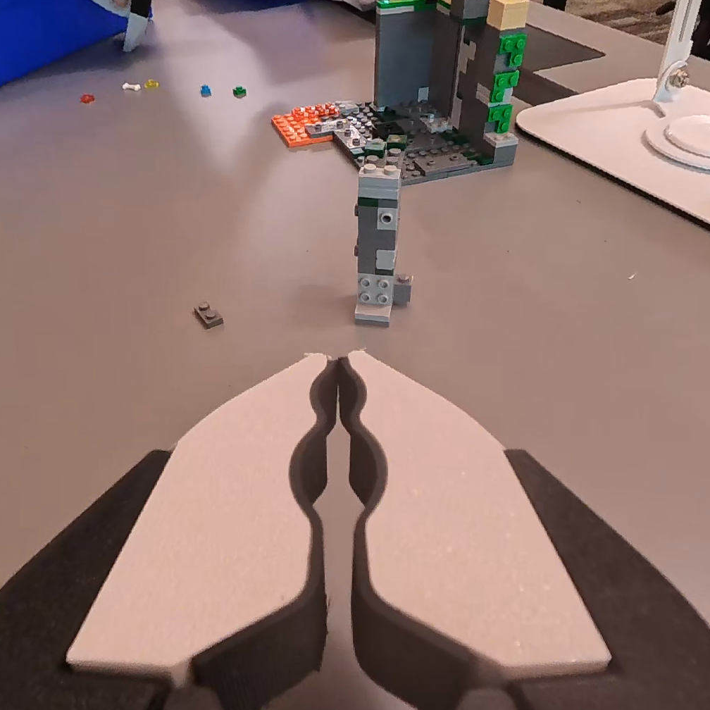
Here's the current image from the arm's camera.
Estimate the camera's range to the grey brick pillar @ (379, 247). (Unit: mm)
246
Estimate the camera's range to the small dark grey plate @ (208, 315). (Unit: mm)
263
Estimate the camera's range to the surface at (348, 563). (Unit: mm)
177
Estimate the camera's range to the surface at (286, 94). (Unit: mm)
482
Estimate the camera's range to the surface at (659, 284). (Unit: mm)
287
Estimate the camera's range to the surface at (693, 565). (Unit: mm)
177
